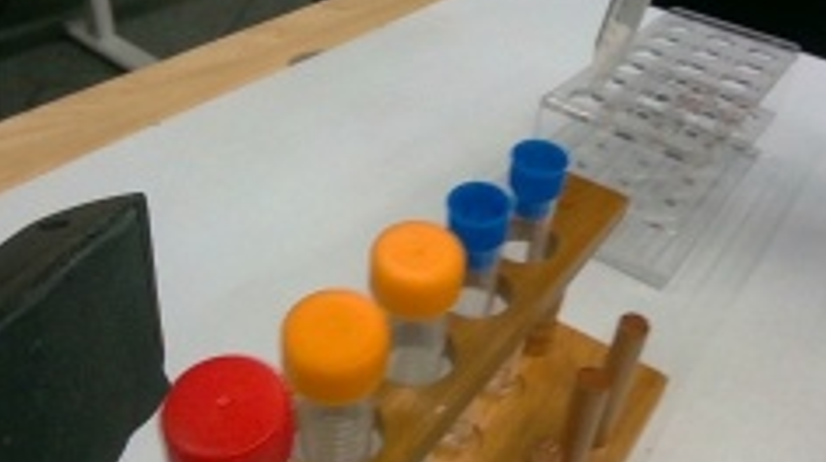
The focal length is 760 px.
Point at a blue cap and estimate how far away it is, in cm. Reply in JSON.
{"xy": [477, 204], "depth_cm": 19.3}
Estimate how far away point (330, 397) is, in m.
0.15
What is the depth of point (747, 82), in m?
0.39
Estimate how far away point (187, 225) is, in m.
0.36
